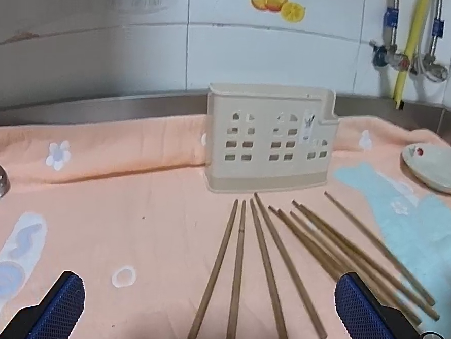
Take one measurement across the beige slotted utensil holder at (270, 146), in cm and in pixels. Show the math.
Actual span ≈ 15.4 cm
Edges: (271, 189), (273, 85)
Span in the image = √((273 - 271)² + (189 - 85)²) = 104 px
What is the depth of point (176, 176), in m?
0.473
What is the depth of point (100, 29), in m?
0.406
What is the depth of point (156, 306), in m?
0.269
